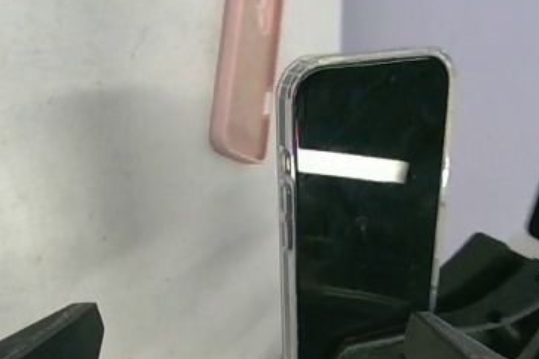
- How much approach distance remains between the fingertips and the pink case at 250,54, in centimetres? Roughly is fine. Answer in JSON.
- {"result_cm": 33}
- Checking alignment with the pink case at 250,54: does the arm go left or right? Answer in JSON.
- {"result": "left"}
